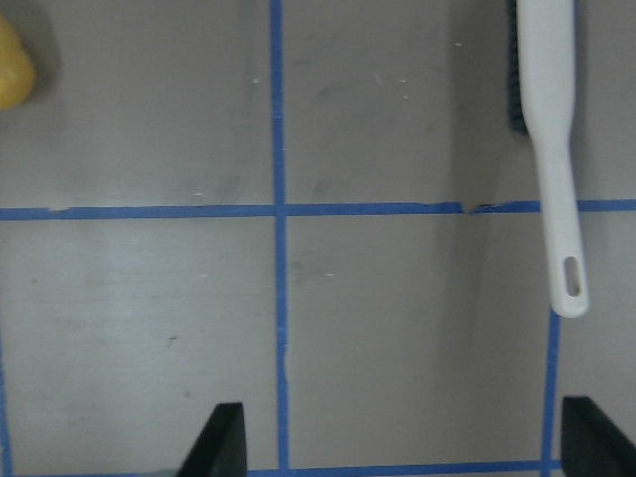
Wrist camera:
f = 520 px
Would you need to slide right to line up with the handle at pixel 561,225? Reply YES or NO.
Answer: YES
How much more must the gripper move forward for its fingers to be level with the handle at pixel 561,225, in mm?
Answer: 216 millimetres
